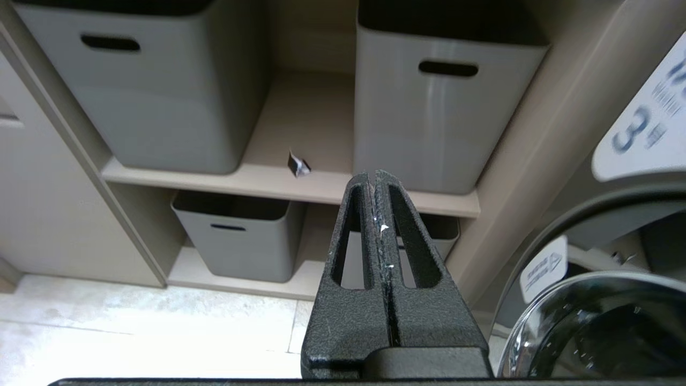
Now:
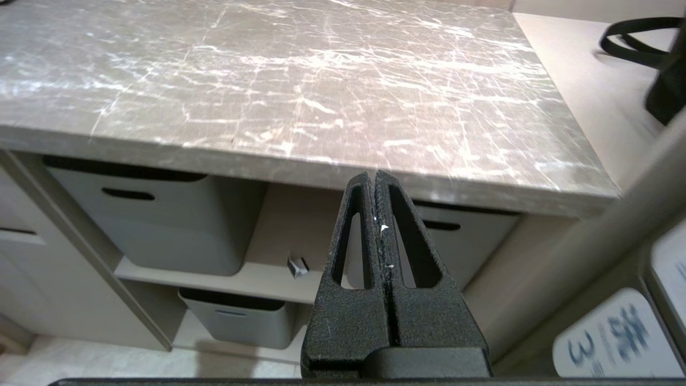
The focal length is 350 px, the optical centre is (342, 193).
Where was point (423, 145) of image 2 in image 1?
out of view
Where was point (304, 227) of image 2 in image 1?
[304, 133]
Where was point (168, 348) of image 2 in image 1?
[162, 282]
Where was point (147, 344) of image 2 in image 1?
[140, 280]
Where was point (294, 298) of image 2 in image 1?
[300, 195]
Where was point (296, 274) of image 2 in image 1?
[297, 172]
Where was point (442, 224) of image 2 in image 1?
[458, 66]
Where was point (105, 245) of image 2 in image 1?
[89, 137]
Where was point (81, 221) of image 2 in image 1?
[60, 98]
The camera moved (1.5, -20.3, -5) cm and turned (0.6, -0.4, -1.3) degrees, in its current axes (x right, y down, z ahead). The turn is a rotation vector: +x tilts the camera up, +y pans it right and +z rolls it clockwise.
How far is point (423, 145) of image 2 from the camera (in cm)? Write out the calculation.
Same point in image 1: out of view, so can't triangulate
Depth ≈ 37.1 cm
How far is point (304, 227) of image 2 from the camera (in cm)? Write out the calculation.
Same point in image 1: (304, 133)
Lens distortion: small
Corrected for the turn = (304, 133) rotated by (-0.6, 0.4, 1.3) degrees = (308, 136)
Disparity in y = 136 − 227 = -91 px
Pixels from centre = 136 − 193 = -57 px
Depth = (focal length × move down − pixels from centre × move ahead) / disparity = (350 × (-20.3) − (-57) × (-5)) / (-91) = (-7105 − 285) / (-91) = -7390 / (-91) = 81.2 cm
